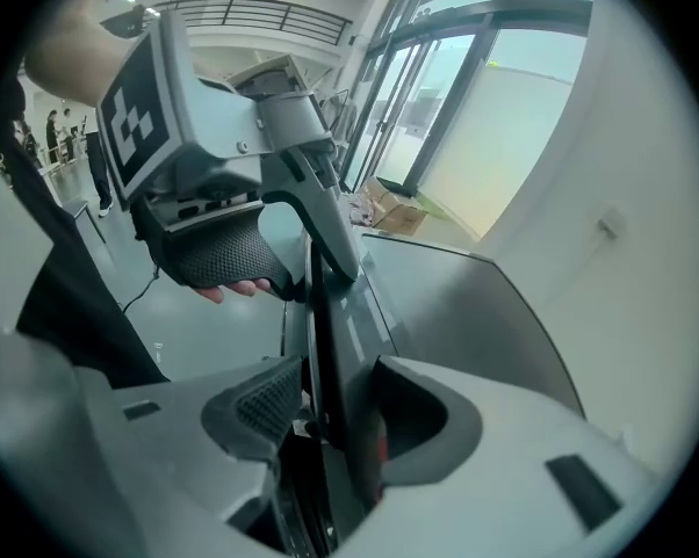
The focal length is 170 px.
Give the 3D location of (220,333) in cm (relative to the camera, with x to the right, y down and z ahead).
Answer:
(-67.2, 29.4, 76.6)

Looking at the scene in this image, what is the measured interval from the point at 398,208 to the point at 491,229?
539 millimetres

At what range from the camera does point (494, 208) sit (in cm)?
86.2

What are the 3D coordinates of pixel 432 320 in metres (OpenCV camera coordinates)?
(0.075, 0.038, 0.150)

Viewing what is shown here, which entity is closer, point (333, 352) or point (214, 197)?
point (214, 197)

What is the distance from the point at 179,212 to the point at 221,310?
1.024 meters

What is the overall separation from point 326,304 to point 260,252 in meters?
0.065

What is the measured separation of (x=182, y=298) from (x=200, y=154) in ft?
3.887

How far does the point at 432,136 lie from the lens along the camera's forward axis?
1.138 metres

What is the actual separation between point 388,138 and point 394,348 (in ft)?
7.412

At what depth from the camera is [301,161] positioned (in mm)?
89

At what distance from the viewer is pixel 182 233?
71 mm

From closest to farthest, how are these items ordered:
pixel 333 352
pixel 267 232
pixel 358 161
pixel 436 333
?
pixel 333 352 < pixel 436 333 < pixel 267 232 < pixel 358 161

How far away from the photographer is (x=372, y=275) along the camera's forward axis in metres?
0.159

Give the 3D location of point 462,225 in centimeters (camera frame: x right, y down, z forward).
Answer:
(78.8, -36.1, 107.5)

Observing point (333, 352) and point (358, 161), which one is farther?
point (358, 161)

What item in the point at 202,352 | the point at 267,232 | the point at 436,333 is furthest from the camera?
the point at 267,232

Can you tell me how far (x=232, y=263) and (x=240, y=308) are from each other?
0.984 m

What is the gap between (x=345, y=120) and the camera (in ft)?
6.543

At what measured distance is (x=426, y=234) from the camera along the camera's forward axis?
53.37 inches

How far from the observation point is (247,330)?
0.843 metres

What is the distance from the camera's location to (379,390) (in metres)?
0.101

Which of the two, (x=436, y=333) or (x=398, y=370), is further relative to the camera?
(x=436, y=333)
